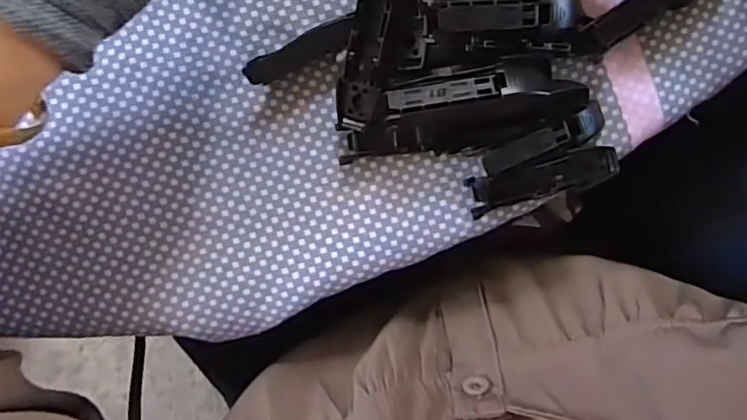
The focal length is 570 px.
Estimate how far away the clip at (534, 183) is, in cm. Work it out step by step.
Endpoints: (473, 198), (618, 159)
Real span ≈ 6.8 cm
Span in pixels = √((618 - 473)² + (198 - 159)²) = 150 px
Distance = focal length · real span / span in pixels = 570 · 6.8 / 150 = 25.8 cm
